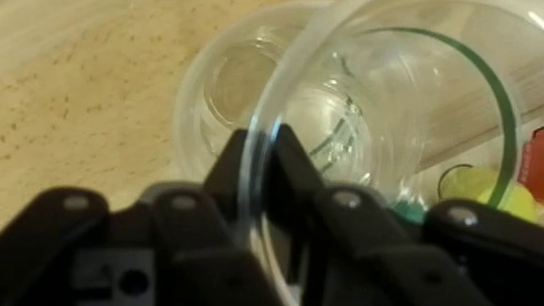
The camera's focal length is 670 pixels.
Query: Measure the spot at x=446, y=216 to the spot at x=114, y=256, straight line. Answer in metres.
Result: Looks like 0.058 metres.
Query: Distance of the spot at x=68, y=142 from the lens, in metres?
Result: The camera is 0.362 metres from the spot at x=68, y=142.
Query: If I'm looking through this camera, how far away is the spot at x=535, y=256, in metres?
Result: The spot at x=535, y=256 sits about 0.118 metres away.
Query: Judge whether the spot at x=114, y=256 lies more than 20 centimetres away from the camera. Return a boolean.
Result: false
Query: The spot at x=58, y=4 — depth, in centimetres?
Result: Roughly 34.5 centimetres.
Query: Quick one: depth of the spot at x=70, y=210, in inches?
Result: Roughly 4.6 inches.
